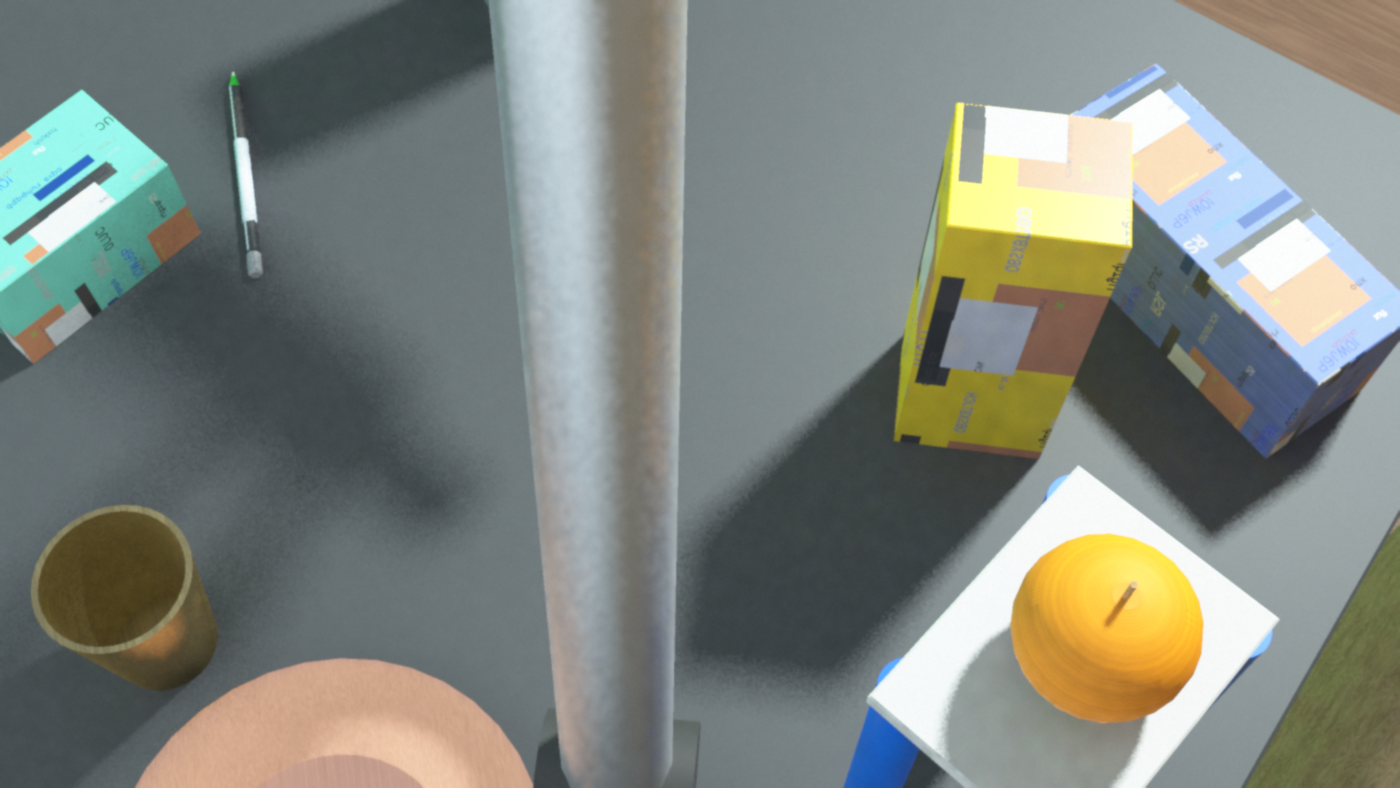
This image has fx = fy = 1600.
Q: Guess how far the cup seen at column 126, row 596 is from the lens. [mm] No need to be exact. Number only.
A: 772
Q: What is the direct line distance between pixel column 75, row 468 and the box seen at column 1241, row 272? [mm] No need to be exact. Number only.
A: 597
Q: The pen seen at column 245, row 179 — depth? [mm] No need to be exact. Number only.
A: 902
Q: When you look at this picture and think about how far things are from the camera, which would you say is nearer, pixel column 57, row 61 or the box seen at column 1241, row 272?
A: box seen at column 1241, row 272
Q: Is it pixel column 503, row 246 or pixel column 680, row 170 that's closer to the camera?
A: pixel column 680, row 170
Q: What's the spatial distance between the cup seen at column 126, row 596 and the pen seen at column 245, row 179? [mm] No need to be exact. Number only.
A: 255
